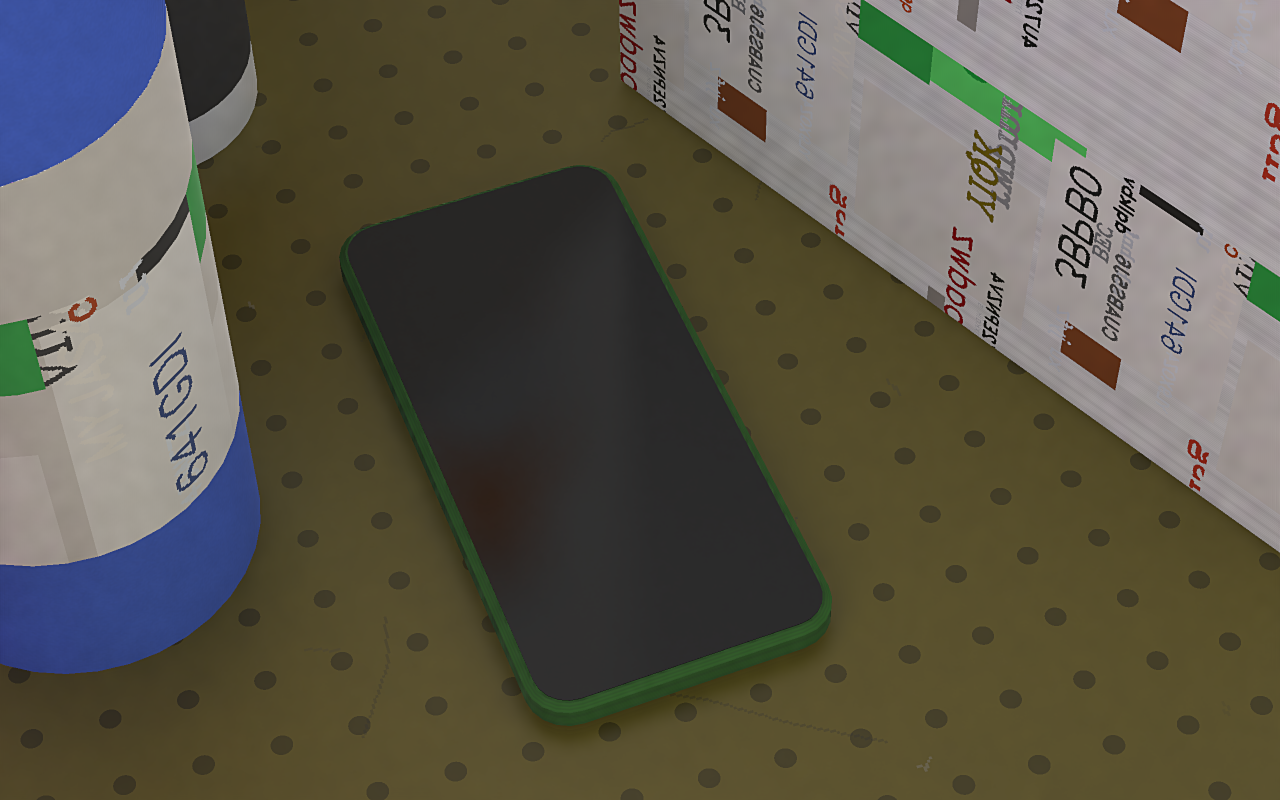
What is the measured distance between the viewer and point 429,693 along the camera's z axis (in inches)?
24.12

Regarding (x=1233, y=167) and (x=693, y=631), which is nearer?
(x=1233, y=167)

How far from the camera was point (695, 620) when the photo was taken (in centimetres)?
61.3

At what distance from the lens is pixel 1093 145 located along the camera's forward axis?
59.5 cm

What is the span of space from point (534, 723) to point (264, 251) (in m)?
0.144

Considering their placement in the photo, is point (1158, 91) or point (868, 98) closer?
point (1158, 91)

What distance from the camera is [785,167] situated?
68.6cm

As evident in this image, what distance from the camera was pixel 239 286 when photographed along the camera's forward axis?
0.680 meters

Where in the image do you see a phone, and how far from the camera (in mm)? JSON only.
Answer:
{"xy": [582, 446], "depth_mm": 641}

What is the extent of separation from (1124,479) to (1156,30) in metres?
0.122

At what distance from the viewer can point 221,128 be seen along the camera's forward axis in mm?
701

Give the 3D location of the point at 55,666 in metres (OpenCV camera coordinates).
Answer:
(-0.122, 0.056, 0.614)

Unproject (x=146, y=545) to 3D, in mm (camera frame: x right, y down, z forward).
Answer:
(-99, 29, 591)

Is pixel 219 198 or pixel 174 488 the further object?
pixel 219 198

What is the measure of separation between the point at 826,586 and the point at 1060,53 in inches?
4.79

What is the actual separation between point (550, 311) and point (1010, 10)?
0.134 meters

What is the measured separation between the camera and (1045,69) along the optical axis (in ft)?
1.941

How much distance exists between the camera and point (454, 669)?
2.022 feet
